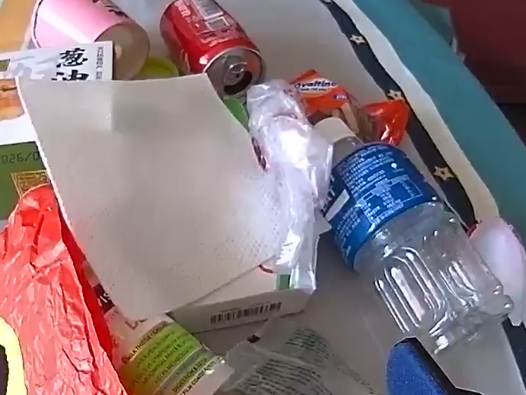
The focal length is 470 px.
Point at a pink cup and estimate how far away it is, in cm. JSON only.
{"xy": [87, 24], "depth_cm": 30.8}
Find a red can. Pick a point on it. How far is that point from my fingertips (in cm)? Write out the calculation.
Where the fingertips would meet: at (193, 337), depth ≈ 13.1 cm
Red can: at (209, 40), depth ≈ 32.0 cm
Forward = object depth − fingertip depth = 32.0 − 13.1 = 18.9 cm
Right of the fingertips ≈ 1.1 cm
Down from the fingertips ≈ -16.0 cm
Distance = √(forward² + right² + down²) = √(18.9² + 1.1² + (-16.0)²) = 24.8 cm
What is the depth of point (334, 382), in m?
0.190
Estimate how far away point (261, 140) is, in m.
0.246
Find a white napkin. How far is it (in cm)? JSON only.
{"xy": [156, 177], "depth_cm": 24.0}
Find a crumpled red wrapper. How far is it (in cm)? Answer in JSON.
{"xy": [95, 390], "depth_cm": 15.5}
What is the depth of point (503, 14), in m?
0.687
